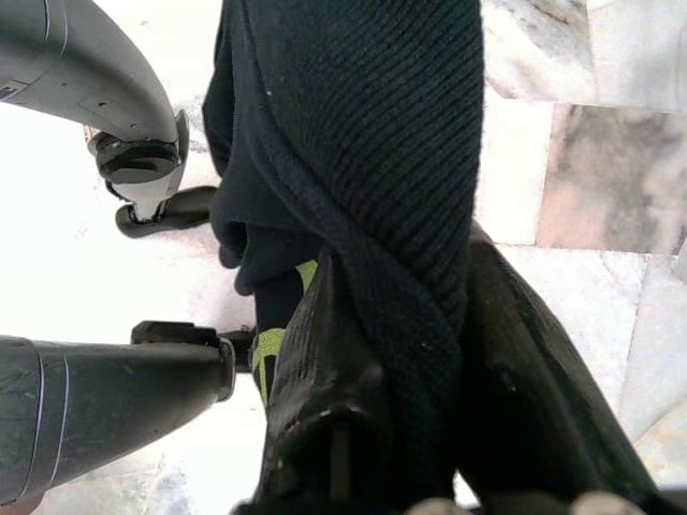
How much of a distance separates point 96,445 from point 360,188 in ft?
0.915

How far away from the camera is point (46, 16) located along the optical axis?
26.1cm

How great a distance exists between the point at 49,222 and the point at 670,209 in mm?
1153

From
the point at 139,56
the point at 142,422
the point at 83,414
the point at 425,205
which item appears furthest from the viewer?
the point at 139,56

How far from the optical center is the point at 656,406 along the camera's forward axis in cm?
77.2

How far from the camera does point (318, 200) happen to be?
64 mm

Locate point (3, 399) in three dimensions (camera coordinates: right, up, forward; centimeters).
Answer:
(-16.7, -7.2, 21.2)

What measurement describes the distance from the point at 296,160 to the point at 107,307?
0.775 metres

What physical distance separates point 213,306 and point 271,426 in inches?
28.23

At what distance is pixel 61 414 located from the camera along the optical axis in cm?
23.6

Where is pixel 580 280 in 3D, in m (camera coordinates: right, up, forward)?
(0.440, -0.051, 0.804)

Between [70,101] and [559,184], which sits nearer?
[70,101]

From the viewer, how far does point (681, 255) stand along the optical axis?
32.55 inches

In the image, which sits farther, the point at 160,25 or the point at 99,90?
the point at 160,25

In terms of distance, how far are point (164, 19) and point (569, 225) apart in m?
0.873

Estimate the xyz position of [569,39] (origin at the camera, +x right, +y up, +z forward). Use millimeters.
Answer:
(473, 450, 903)

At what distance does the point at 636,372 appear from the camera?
780 millimetres

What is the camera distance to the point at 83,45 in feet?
0.954

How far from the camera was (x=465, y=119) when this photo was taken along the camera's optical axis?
0.060 metres

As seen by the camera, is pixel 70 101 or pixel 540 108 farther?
pixel 540 108

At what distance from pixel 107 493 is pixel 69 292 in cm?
33.1

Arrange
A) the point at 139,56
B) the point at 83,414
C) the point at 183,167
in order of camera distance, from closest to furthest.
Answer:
the point at 83,414
the point at 139,56
the point at 183,167

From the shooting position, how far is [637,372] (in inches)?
30.72
